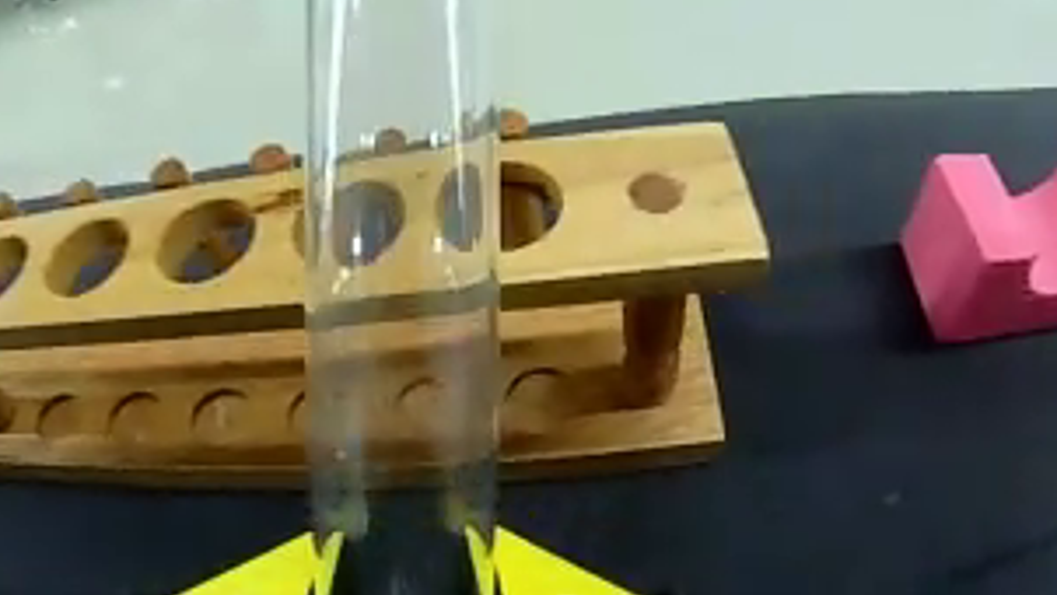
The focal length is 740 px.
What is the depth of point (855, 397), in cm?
17.9
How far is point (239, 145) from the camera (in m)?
1.611
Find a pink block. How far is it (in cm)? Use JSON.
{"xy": [1051, 257], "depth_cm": 16.5}
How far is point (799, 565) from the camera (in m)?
0.155
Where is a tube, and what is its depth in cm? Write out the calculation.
Location: (397, 232)
Opposite edges: (309, 316), (495, 316)
Apparent size = 495 - 309 = 186 px
True size ~ 2.2 cm
Depth = focal length * true size / apparent size = 740 * 2.2 / 186 = 8.8 cm
